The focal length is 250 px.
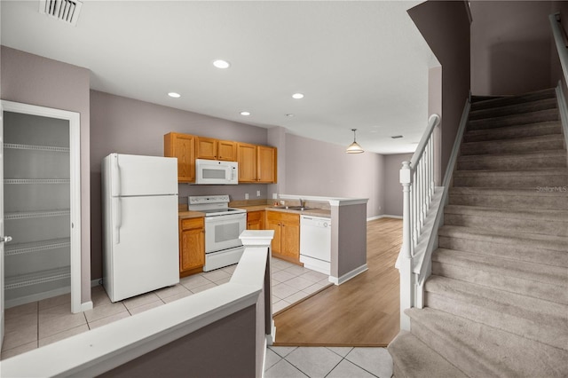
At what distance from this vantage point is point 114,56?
96.0 inches

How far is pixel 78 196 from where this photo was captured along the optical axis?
261 cm

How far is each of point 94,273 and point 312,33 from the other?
3.89m

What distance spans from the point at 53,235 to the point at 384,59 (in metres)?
4.44

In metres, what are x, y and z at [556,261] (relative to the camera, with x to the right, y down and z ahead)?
(2.07, 0.55, 1.87)

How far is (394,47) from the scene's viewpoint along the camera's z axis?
230cm

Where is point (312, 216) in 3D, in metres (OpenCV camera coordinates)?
(0.45, 0.42, 3.83)

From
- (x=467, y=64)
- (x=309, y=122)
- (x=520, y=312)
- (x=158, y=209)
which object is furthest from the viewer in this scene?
(x=309, y=122)

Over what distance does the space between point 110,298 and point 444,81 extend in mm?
4583

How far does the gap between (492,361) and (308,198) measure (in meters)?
3.16

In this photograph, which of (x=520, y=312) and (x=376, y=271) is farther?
(x=376, y=271)

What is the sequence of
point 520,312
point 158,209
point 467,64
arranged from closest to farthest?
point 520,312
point 158,209
point 467,64

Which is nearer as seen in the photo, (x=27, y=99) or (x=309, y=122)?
(x=27, y=99)

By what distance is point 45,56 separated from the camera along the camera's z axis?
2426 millimetres

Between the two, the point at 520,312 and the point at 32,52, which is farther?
the point at 32,52

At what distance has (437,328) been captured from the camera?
188 centimetres

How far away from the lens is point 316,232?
3793 mm

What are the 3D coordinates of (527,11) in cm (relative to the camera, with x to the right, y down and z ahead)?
(428, -313, 433)

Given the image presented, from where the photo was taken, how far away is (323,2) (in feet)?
5.71

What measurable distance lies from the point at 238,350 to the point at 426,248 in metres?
1.85

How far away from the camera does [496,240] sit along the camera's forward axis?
6.98 ft

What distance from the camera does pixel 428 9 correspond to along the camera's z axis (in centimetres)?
227

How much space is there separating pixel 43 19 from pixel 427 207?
3.67 m
